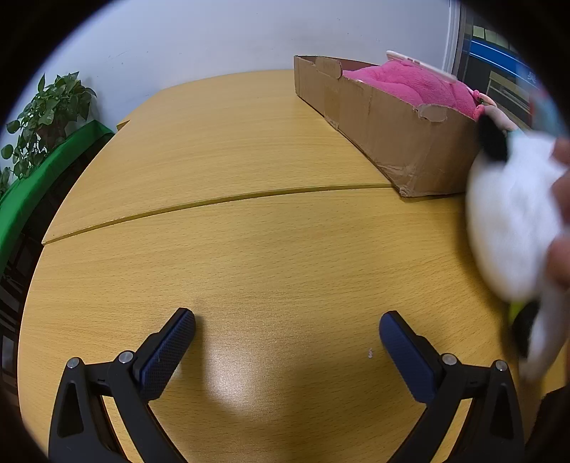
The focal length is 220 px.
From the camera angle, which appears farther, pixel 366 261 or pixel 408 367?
pixel 366 261

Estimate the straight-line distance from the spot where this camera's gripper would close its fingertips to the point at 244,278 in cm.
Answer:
2.9

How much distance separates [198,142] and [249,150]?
75mm

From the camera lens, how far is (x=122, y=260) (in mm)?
137

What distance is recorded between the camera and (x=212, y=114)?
30.1 cm

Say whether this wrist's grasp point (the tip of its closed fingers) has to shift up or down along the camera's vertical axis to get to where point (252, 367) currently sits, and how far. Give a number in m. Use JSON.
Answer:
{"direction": "down", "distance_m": 0.028}

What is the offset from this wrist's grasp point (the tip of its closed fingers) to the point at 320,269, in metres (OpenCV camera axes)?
(0.022, -0.020, 0.005)

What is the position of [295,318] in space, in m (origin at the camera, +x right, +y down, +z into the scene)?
(0.005, 0.040, 0.117)

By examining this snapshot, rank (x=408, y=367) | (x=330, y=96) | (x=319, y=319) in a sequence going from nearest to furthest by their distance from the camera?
1. (x=408, y=367)
2. (x=319, y=319)
3. (x=330, y=96)

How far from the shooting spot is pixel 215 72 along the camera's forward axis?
0.601m

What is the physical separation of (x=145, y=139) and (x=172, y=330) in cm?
32.8

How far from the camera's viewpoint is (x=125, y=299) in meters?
0.119

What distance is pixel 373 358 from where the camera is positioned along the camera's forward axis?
0.102m

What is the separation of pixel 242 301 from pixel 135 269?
0.087 metres

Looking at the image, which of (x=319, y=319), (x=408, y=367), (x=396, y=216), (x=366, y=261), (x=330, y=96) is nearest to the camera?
(x=408, y=367)

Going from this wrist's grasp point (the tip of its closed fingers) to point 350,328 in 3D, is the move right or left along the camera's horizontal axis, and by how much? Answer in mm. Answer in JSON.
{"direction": "right", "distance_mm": 37}

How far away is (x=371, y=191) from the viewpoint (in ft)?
0.598

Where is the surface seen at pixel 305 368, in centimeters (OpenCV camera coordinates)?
(1.0, 6.3, 10.0)

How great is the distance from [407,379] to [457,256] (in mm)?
127

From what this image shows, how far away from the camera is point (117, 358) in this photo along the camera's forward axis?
0.059 metres

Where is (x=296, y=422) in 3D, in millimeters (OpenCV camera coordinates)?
(6, 88, 82)

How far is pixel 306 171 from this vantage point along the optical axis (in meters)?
0.193

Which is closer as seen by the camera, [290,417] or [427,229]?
[290,417]

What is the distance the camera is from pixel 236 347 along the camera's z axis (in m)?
0.107

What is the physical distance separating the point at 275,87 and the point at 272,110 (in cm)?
19.4

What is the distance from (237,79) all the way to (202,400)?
2.469 feet

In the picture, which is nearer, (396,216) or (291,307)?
(291,307)
